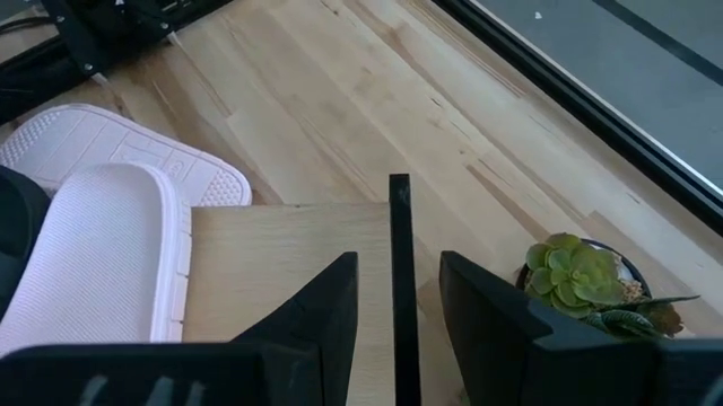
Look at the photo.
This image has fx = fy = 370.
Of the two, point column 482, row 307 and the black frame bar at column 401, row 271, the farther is the black frame bar at column 401, row 271.
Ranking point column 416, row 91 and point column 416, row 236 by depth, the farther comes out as point column 416, row 91.
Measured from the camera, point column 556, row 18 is 1658 mm away.
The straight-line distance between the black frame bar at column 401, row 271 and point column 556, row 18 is 1920 mm.
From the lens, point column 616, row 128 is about 397 mm away.
